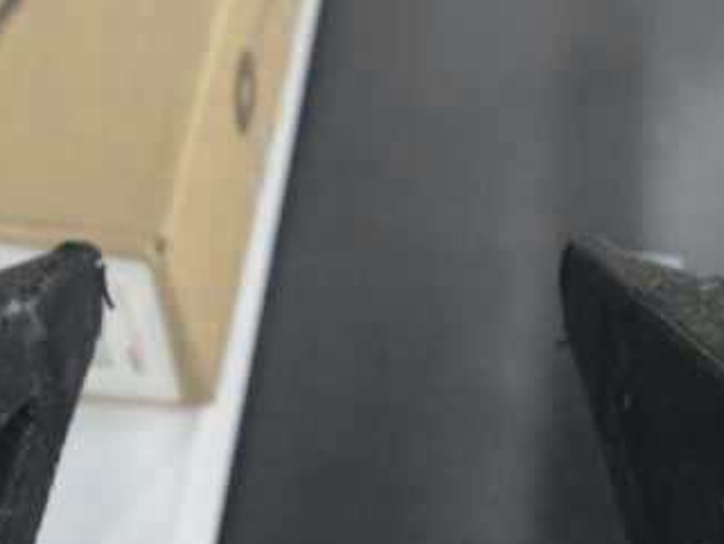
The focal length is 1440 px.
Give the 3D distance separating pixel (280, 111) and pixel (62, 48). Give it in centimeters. 9.8 cm
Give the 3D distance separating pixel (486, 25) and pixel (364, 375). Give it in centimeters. 16.1 cm
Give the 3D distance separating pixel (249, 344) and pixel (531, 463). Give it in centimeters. 9.5 cm
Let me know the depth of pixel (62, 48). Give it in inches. 14.2 in
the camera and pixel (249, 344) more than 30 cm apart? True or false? true
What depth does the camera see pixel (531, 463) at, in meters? 0.425 m
